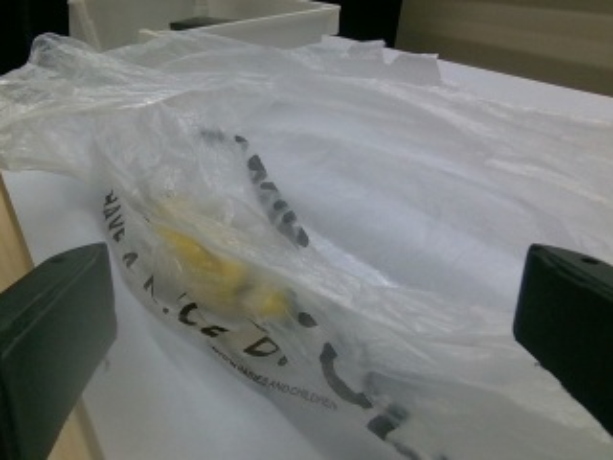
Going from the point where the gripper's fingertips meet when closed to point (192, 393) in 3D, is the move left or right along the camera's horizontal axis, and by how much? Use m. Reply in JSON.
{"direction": "left", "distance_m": 0.044}

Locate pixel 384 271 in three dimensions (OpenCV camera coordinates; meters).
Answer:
(0.040, 0.022, 0.223)

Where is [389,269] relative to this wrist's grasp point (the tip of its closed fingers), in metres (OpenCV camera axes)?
(0.043, 0.014, 0.111)

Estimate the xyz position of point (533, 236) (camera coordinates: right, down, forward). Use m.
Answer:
(0.126, 0.004, 0.241)

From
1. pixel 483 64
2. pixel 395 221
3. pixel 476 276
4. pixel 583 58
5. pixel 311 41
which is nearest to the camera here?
pixel 476 276

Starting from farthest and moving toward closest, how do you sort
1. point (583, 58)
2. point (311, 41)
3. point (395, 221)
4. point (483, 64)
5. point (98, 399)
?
1. point (483, 64)
2. point (583, 58)
3. point (311, 41)
4. point (395, 221)
5. point (98, 399)

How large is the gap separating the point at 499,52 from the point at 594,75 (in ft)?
0.995

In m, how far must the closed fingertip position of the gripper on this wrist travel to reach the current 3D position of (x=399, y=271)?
0.121

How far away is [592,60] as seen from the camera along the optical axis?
51.58 inches

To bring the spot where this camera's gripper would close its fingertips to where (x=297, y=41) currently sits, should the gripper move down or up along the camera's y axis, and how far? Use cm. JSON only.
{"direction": "up", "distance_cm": 18.5}

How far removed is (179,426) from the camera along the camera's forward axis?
0.146m

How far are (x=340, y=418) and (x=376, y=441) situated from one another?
0.047ft

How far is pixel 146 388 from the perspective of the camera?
157 mm

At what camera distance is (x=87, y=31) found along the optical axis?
0.506 m

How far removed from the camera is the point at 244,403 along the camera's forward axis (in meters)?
0.155

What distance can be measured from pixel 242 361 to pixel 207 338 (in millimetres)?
20

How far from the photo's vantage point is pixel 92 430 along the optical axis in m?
0.143

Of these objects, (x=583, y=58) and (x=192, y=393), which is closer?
(x=192, y=393)

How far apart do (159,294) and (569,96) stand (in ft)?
1.402

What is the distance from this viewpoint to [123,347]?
0.566 feet

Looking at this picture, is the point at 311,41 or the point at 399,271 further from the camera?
the point at 311,41

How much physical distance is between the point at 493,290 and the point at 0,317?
205 mm

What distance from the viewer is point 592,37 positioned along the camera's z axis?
1289mm

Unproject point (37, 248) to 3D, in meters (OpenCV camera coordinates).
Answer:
(-0.154, 0.010, 0.226)

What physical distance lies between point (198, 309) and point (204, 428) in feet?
0.164

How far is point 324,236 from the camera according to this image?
0.247 m

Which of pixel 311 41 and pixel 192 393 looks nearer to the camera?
pixel 192 393
